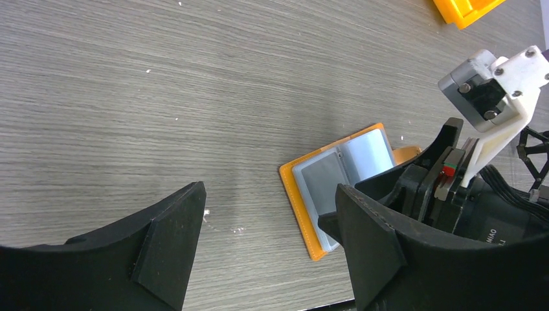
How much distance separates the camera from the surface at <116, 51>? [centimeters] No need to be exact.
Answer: 22 centimeters
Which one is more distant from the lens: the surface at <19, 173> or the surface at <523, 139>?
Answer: the surface at <523, 139>
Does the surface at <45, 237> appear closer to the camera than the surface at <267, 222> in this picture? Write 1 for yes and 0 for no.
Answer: 1
